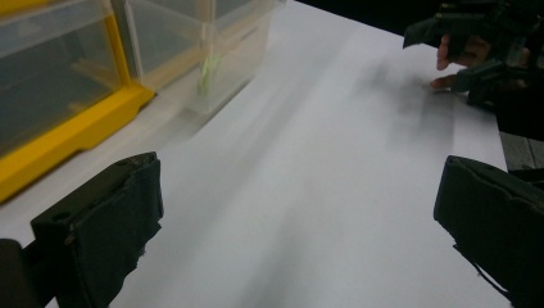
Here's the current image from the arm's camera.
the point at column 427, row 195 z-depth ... 25 centimeters
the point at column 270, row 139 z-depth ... 27 centimeters
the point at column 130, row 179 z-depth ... 7 centimeters
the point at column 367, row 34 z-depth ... 49 centimeters
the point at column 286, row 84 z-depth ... 34 centimeters
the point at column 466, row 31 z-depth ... 30 centimeters
